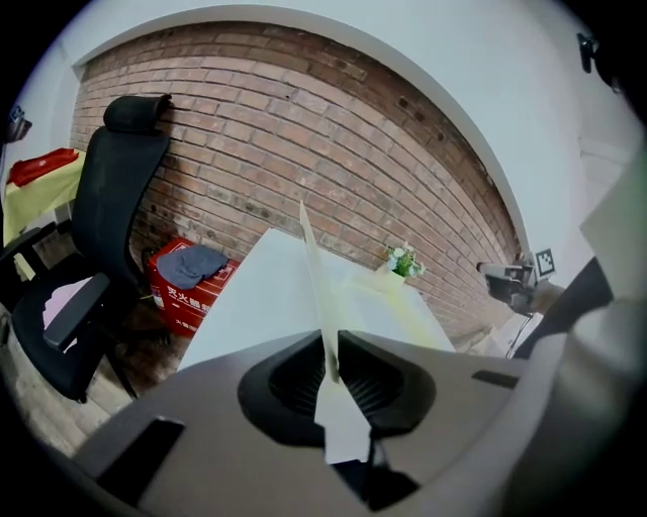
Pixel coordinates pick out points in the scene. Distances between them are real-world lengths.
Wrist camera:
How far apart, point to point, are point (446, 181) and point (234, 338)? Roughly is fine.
0.85 m.

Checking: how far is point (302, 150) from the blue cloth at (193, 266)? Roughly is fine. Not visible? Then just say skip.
0.56 m.

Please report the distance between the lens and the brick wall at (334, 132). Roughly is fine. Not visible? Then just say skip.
0.42 m.

